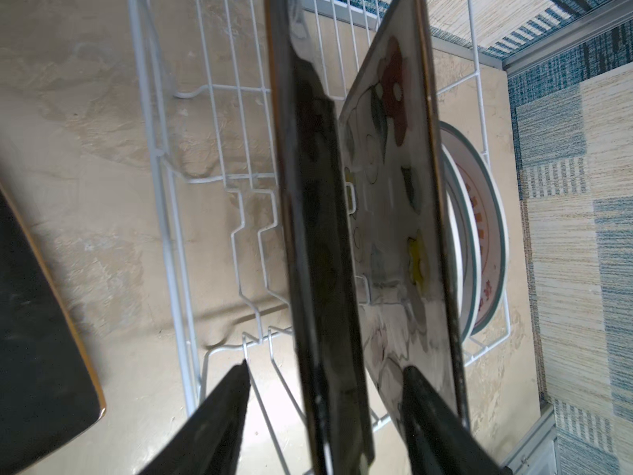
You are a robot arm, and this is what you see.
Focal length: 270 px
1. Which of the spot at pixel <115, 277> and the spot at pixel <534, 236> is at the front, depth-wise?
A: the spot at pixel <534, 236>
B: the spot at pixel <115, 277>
B
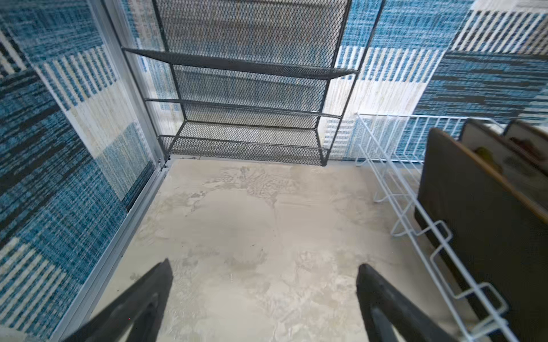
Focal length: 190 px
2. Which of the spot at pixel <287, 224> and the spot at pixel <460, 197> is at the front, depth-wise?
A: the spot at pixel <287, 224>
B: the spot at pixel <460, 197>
B
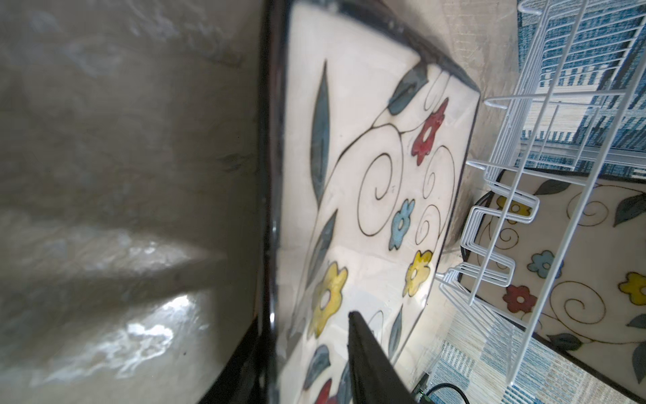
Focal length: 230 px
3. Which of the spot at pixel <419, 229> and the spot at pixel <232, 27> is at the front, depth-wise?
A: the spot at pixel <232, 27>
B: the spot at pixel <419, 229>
A
